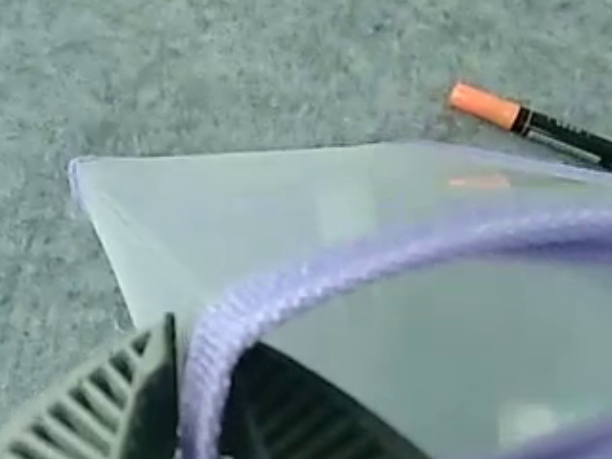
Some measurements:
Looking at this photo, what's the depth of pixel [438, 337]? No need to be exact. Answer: About 28 cm.
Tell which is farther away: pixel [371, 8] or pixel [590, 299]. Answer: Pixel [371, 8].
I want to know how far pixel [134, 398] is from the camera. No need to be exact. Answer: About 11 cm.
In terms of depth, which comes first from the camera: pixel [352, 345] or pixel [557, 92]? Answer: Pixel [352, 345].
